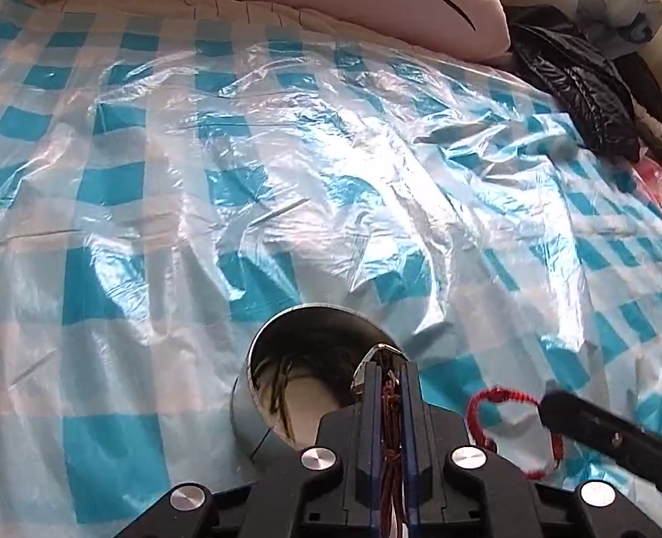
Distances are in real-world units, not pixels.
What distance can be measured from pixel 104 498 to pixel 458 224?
344 millimetres

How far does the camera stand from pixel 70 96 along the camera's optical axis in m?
0.37

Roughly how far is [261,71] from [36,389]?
18.82 inches

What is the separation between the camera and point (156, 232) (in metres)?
0.28

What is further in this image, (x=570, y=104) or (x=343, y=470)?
(x=570, y=104)

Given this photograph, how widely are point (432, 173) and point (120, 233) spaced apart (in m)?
0.36

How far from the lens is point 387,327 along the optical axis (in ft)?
0.96

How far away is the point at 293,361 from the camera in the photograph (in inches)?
10.22

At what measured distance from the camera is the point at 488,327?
303 mm

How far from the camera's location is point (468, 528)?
0.209 ft

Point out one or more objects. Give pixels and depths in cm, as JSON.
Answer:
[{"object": "round silver metal tin", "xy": [311, 372], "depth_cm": 26.2}, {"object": "blue-and-white checked plastic sheet", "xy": [113, 235], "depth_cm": 26.3}]

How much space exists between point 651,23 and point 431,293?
142.4 centimetres

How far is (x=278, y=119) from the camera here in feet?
1.49

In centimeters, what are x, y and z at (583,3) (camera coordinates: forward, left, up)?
(98.9, -78.9, 87.7)

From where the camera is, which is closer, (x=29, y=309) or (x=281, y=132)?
(x=29, y=309)

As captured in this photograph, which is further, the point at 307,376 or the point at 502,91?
the point at 502,91

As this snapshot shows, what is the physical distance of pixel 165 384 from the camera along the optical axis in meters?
0.21

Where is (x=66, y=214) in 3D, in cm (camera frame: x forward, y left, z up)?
(25.7, 19.0, 3.8)
